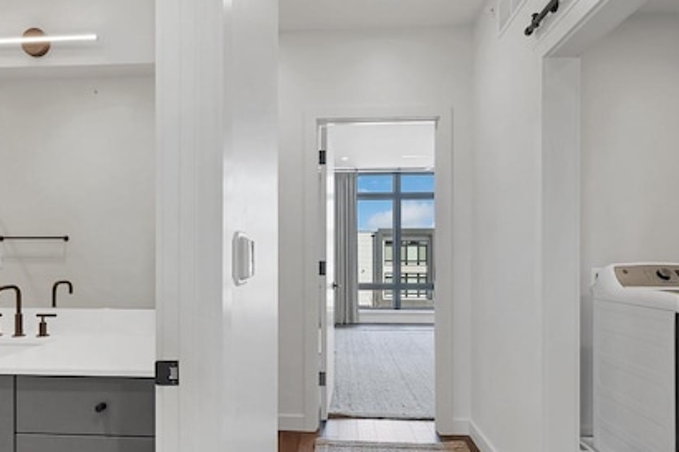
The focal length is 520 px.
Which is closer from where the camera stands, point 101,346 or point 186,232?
point 186,232

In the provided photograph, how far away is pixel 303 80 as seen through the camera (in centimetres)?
365

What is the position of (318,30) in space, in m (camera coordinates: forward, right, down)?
(3.67, -0.15, -1.34)

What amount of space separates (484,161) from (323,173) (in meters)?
1.07

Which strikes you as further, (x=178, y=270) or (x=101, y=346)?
(x=101, y=346)

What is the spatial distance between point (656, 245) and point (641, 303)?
91 centimetres

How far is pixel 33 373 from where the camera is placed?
4.75 feet

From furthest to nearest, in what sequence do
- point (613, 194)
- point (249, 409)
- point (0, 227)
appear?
point (613, 194) → point (0, 227) → point (249, 409)

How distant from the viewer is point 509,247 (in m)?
2.76

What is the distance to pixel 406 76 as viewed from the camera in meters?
3.64

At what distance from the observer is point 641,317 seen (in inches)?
100.0

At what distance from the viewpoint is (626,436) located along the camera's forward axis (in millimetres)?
2693

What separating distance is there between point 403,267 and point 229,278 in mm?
8482

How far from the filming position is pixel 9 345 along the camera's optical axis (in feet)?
6.31

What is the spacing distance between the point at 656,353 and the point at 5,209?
290 centimetres

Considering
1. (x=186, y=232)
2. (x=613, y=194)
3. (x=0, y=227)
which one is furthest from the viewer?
(x=613, y=194)

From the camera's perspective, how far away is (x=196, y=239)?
3.80ft

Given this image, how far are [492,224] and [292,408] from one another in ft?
5.83

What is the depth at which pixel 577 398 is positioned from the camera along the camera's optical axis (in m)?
2.23

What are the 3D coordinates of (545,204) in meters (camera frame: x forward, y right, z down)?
(2.30, 0.87, -0.09)

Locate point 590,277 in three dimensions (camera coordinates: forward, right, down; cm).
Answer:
(326, 151, 32)

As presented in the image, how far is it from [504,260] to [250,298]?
1666 mm

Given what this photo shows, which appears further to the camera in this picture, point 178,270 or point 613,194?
point 613,194
